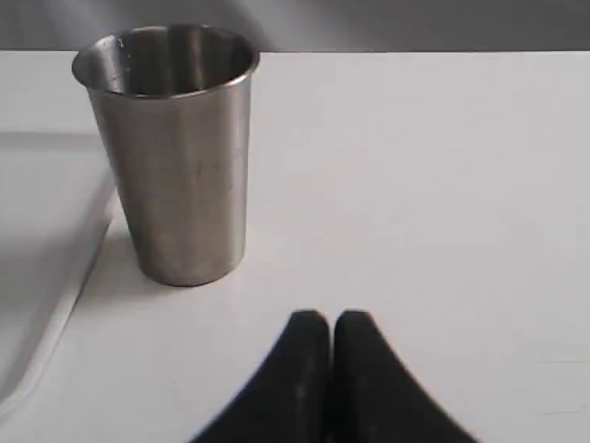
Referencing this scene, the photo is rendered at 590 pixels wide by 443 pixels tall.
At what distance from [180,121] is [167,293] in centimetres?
10.4

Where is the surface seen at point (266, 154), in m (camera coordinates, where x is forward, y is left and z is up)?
(0.506, 0.020, 0.048)

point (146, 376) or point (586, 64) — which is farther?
point (586, 64)

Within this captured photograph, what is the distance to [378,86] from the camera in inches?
23.92

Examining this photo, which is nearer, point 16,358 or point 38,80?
point 16,358

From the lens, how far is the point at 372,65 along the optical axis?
2.112ft

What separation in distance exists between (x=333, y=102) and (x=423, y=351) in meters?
0.287

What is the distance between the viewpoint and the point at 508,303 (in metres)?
0.375

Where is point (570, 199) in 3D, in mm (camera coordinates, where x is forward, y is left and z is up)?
(461, -183, 15)

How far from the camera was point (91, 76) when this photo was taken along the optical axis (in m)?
0.344

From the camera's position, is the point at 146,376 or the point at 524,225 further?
the point at 524,225

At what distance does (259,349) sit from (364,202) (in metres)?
0.148

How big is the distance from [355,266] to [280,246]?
1.86 inches

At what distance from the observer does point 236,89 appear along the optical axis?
331 millimetres

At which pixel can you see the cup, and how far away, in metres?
(173,152), 0.333 metres

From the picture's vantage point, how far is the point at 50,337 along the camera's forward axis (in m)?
0.346

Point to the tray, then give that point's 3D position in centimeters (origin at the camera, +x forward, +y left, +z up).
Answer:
[16, 325], at (35.8, 13.8, -5.1)

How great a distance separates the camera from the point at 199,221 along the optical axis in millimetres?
361

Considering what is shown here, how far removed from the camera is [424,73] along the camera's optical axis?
631 millimetres
